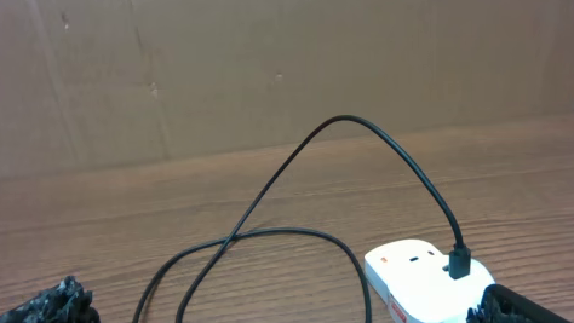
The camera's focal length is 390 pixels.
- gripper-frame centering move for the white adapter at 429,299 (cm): right by 9.5; down by 12.6
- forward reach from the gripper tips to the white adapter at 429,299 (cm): 13.4
